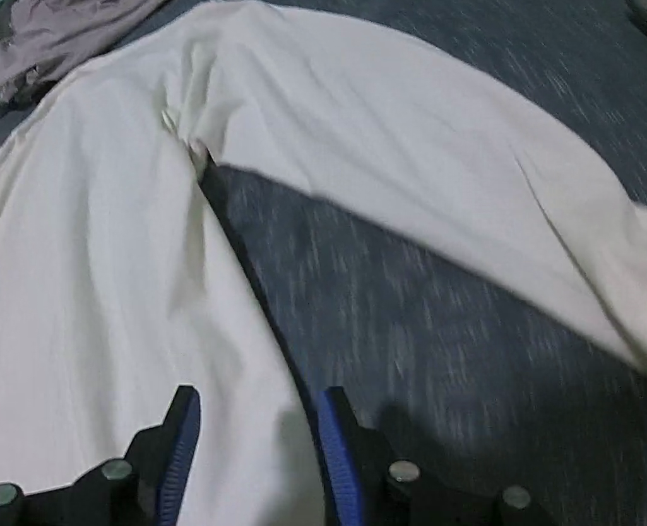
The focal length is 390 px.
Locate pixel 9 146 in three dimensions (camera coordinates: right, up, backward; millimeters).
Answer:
(-428, 180, -396)

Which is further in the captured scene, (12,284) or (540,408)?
(12,284)

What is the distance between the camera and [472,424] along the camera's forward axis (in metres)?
0.136

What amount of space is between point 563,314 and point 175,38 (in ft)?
1.478

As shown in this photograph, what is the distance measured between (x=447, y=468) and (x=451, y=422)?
1.8 cm

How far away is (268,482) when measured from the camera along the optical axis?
14.2 cm

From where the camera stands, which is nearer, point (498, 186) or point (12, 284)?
point (498, 186)

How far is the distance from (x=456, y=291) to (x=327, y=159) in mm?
104

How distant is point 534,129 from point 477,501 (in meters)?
0.184

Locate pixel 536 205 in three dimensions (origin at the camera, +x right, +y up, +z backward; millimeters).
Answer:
(106, 30, -169)

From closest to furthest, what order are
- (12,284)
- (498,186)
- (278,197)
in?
1. (498,186)
2. (278,197)
3. (12,284)

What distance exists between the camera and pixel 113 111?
33.1cm

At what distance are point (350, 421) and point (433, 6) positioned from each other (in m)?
0.334

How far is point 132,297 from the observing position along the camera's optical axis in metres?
0.213

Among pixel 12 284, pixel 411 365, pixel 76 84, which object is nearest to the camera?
pixel 411 365

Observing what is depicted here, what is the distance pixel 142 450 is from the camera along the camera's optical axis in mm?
78

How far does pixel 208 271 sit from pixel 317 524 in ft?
0.455

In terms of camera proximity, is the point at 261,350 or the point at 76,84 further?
the point at 76,84

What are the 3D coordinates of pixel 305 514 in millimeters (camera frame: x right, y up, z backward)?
(-4, -100, -132)

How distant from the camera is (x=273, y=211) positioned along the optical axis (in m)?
0.219

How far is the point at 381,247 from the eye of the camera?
189mm

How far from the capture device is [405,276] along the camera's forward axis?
0.178 m

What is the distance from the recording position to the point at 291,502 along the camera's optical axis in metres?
0.136
